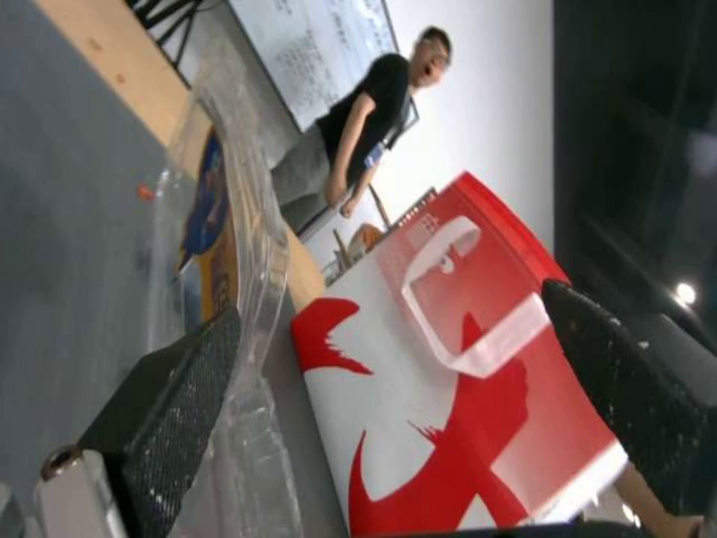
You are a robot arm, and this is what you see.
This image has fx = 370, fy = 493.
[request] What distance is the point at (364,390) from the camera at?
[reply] About 15.7 inches
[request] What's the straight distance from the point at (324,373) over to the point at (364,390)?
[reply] About 2.4 inches
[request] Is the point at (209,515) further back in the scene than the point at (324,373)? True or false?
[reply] False
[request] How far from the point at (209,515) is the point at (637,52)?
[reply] About 149.4 inches
